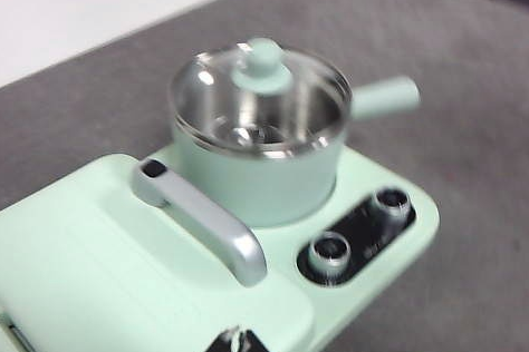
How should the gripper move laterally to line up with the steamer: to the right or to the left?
Right.
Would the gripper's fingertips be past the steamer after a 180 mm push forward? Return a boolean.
False
